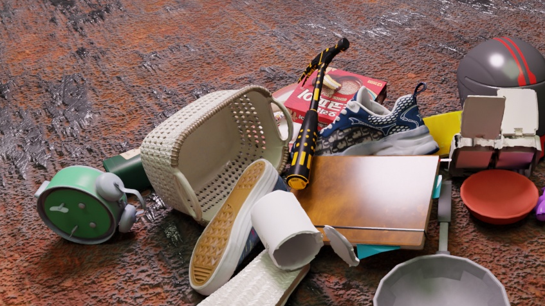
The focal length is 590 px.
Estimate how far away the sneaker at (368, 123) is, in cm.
99.9
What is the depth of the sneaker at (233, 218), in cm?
91.5
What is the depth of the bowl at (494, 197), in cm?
94.9
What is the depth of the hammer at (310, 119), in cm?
100.6
